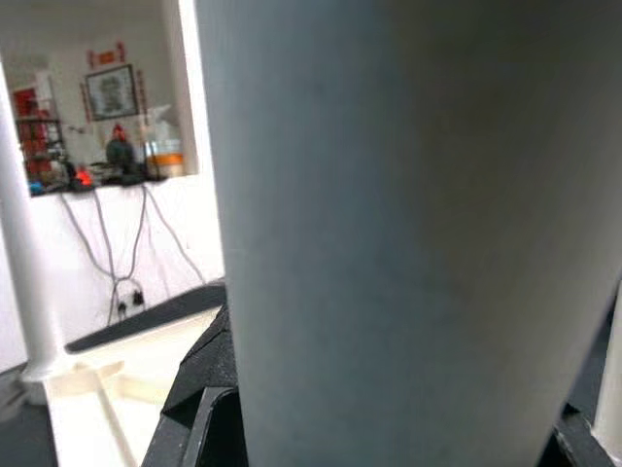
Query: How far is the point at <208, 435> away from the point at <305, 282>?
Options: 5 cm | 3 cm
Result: 3 cm
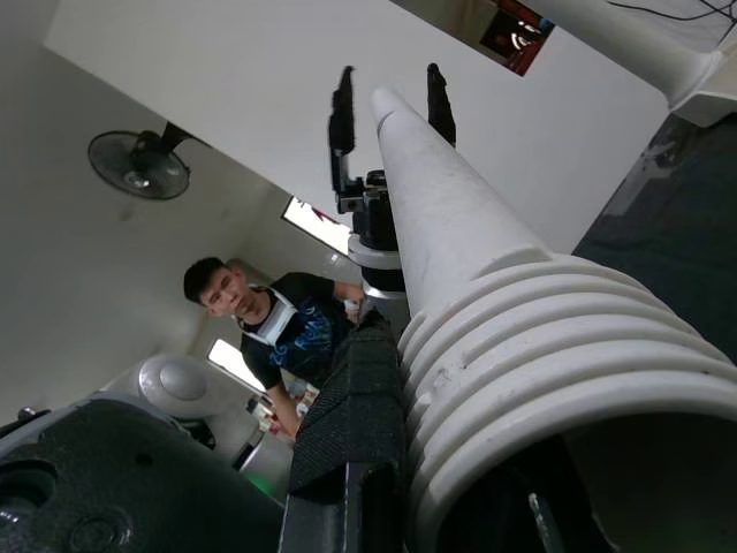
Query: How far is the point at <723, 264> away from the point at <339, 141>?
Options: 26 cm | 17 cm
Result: 26 cm
